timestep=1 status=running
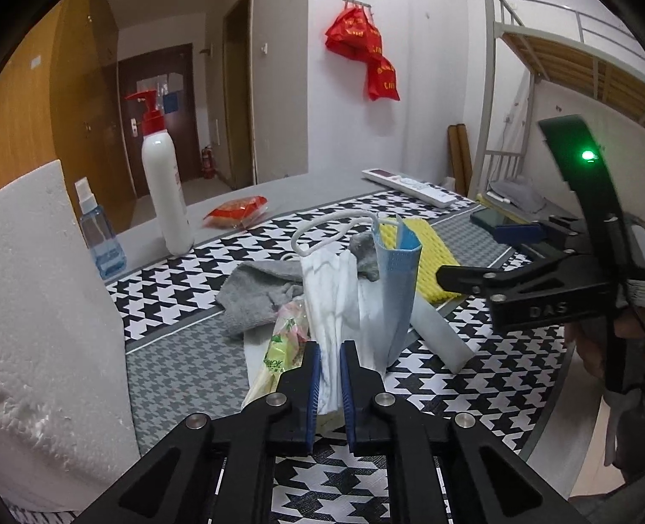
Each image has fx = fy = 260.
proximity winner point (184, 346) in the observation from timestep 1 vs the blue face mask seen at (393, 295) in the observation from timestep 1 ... the blue face mask seen at (393, 295) in the observation from timestep 1
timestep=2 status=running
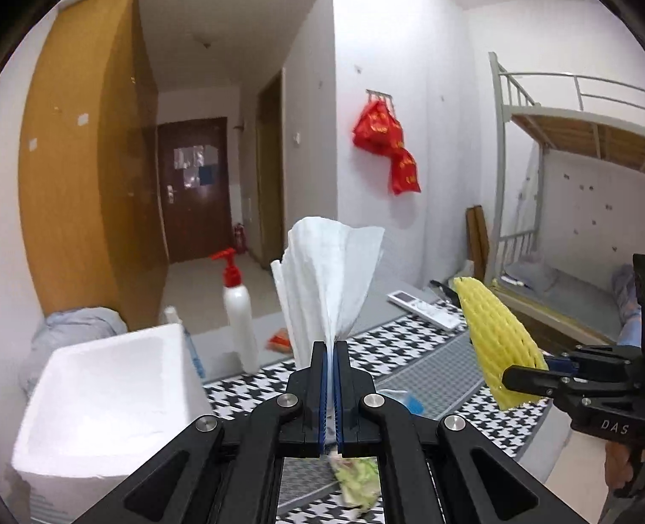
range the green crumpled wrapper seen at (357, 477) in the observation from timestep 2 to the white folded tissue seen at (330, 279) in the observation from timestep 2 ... 8 inches
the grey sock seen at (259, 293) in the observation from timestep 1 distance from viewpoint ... 8 inches
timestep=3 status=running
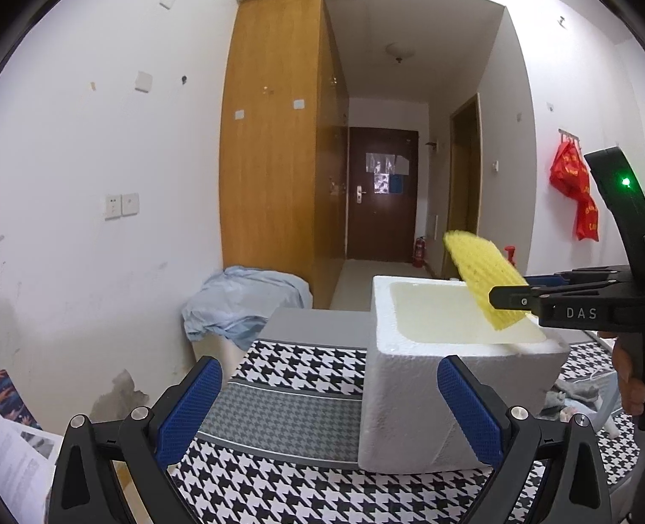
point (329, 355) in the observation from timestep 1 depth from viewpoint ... 5 inches
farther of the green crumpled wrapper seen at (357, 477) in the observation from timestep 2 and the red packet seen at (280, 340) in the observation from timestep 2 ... the red packet
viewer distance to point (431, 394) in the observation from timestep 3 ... 6 inches
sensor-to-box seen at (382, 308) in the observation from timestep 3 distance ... 9 inches
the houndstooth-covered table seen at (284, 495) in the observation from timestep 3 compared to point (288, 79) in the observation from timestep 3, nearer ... the houndstooth-covered table seen at (284, 495) in the observation from timestep 3
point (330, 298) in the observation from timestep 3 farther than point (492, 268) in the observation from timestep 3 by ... 83 inches
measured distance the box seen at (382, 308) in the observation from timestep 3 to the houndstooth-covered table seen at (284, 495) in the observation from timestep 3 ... 8 inches
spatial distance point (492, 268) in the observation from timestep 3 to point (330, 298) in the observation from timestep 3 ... 84 inches
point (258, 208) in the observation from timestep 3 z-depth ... 58 inches
